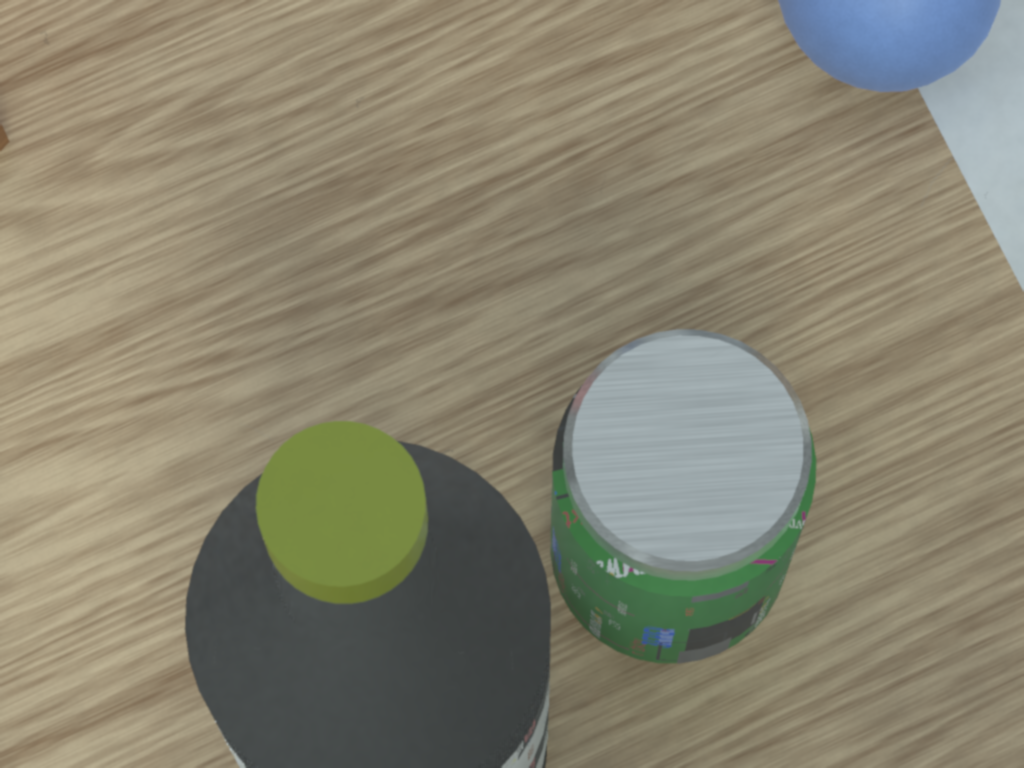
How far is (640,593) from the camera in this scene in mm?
865

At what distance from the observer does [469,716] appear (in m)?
0.752

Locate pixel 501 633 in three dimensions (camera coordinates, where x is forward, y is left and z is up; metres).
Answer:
(0.749, 0.002, -0.050)

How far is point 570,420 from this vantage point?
85.0cm

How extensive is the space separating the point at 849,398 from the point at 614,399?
14.0 centimetres

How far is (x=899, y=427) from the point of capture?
97.2 centimetres

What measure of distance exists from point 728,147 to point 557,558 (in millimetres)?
133

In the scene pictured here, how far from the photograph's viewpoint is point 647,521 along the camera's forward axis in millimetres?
843

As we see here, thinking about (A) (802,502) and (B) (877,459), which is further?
(B) (877,459)

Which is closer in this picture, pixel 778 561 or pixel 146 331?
pixel 778 561

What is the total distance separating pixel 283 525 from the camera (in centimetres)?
65.9

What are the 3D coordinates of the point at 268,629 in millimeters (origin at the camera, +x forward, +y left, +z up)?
(730, 48, -48)

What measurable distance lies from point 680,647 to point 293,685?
21.0 centimetres

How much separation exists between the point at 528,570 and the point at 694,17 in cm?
27.4

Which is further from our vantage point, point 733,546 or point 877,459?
point 877,459

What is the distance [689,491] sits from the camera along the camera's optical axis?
84.5cm

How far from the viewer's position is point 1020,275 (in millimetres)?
982
